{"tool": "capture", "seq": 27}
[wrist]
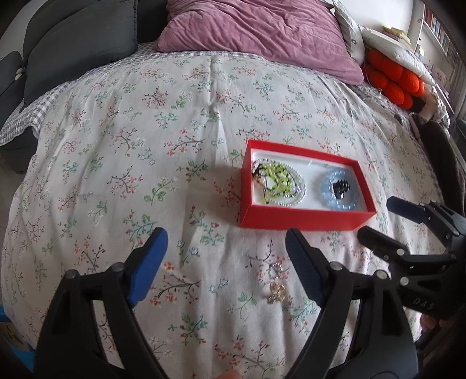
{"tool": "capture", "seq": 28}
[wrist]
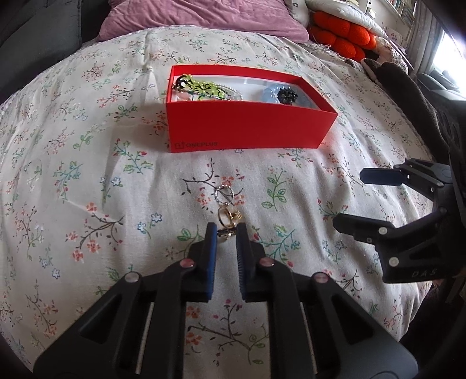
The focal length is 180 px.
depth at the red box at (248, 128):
16.0 centimeters.
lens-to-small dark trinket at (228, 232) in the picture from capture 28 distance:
13.5 centimeters.
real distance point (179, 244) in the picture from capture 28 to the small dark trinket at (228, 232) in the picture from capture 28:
3.8 centimeters.
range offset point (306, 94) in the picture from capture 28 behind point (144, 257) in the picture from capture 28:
8.8 centimeters.
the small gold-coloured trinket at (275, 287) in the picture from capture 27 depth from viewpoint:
17.1 centimeters.
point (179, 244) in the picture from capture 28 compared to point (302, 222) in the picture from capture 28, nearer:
Point (179, 244) in the picture from capture 28.
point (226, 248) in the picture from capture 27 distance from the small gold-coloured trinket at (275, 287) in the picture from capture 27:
7.2 centimeters.
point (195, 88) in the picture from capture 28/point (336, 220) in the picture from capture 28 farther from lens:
Point (195, 88) in the picture from capture 28.
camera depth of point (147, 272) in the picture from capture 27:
7.7 centimeters.
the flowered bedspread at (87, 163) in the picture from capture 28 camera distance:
14.0 centimeters.
